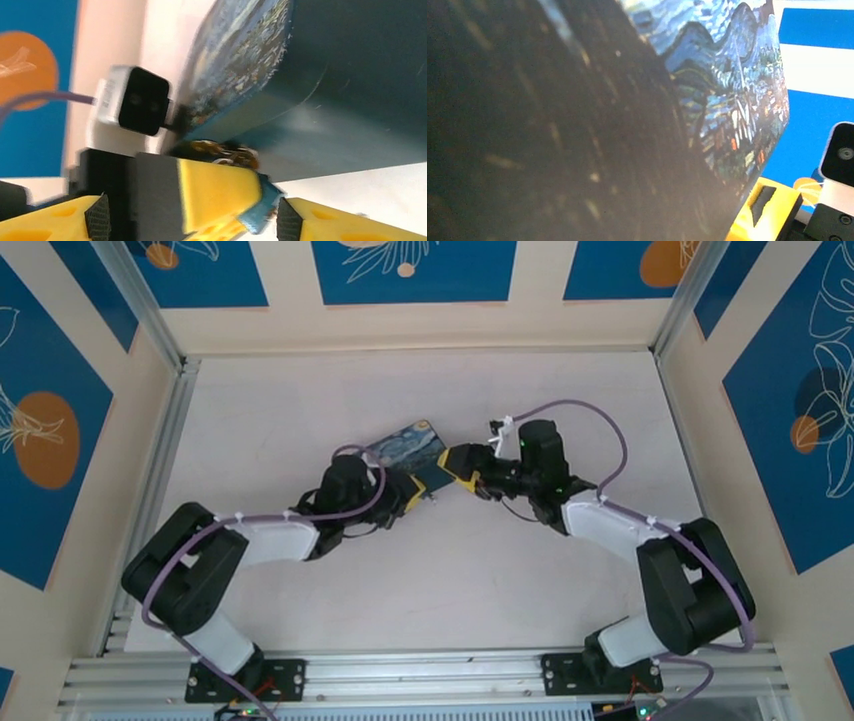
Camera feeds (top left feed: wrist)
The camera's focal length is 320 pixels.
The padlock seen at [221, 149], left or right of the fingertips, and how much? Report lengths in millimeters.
Right: 15 millimeters.

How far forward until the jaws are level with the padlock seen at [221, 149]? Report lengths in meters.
0.066 meters.

